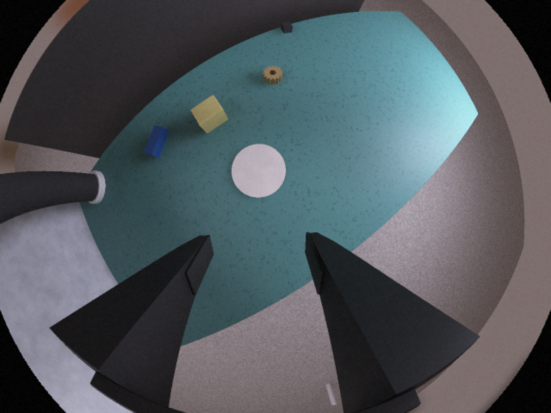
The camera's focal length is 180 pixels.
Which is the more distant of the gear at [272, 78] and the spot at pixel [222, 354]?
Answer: spot at pixel [222, 354]
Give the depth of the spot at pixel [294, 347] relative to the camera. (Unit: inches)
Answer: 42.6
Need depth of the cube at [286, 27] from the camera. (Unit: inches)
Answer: 12.0
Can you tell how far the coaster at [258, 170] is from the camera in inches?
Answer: 13.3
